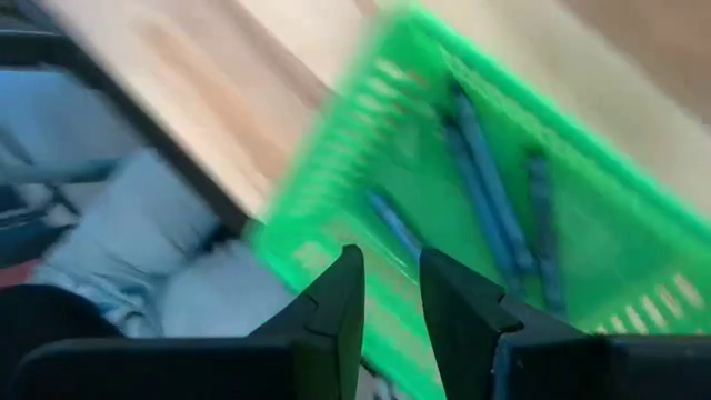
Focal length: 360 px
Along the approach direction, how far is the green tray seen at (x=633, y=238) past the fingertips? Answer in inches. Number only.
1.5
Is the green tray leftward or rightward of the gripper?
right
